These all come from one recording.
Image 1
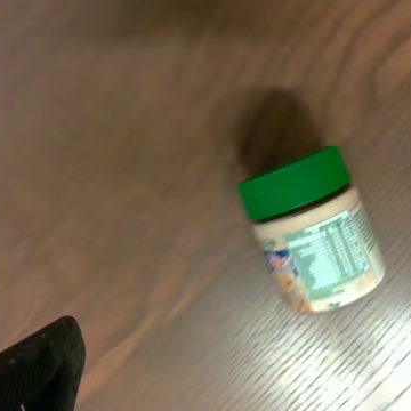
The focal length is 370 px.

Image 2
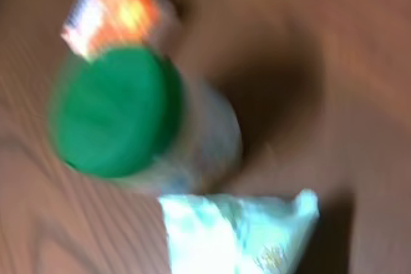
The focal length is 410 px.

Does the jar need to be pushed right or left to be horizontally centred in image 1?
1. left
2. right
1. left
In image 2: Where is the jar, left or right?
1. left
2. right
1. left
